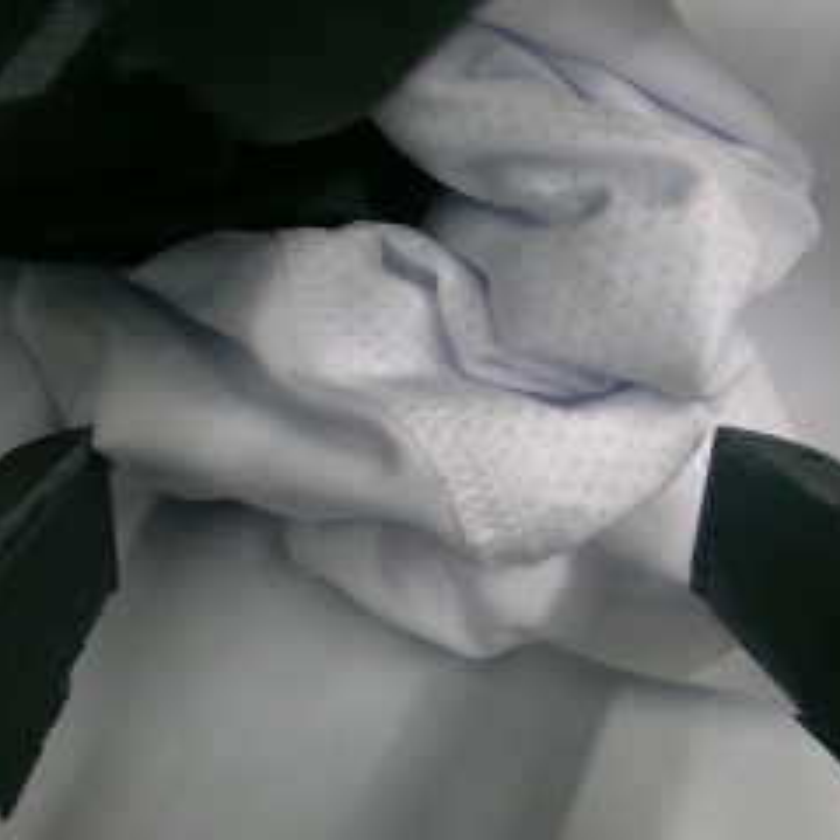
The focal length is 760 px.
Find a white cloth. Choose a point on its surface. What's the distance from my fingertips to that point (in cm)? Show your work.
Where the fingertips would meet: at (404, 470), depth ≈ 11.4 cm
White cloth: at (446, 390), depth ≈ 8.3 cm
Ahead = object depth - fingertip depth = 8.3 - 11.4 = -3.1 cm
Right of the fingertips ≈ 0.2 cm
Down from the fingertips ≈ -1.1 cm
Distance = √(ahead² + right² + down²) = √((-3.1)² + 0.2² + (-1.1)²) = 3.3 cm
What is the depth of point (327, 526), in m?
0.098
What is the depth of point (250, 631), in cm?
10.6
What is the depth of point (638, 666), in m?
0.103
